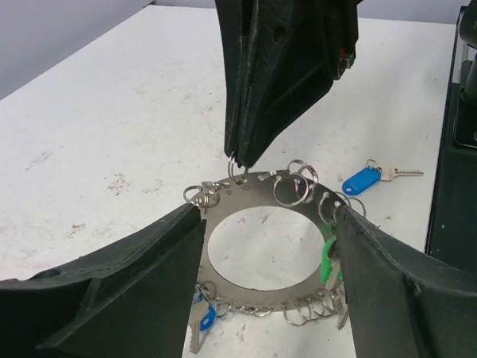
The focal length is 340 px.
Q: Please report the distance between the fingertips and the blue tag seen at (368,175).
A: 253 millimeters
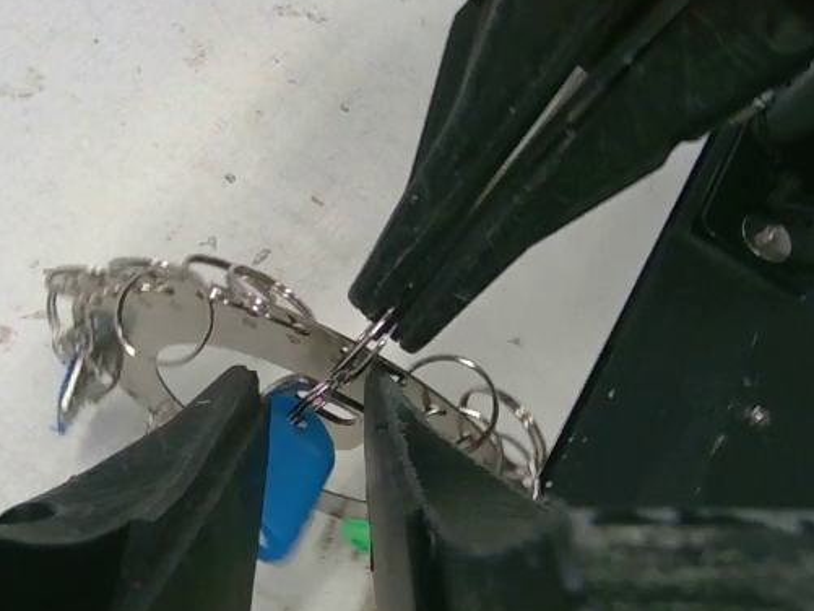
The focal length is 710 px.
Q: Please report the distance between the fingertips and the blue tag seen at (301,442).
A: 15 millimeters
